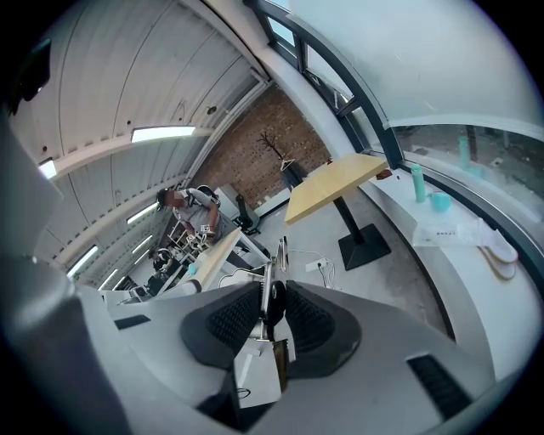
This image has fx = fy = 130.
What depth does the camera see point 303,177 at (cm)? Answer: 277.2 centimetres
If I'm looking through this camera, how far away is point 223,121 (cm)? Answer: 214.6 centimetres
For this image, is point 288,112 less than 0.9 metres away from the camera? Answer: no
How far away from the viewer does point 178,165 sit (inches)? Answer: 102.8 inches
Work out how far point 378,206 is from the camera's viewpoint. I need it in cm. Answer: 111.0 centimetres
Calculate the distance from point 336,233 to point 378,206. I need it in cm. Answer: 54.1 centimetres
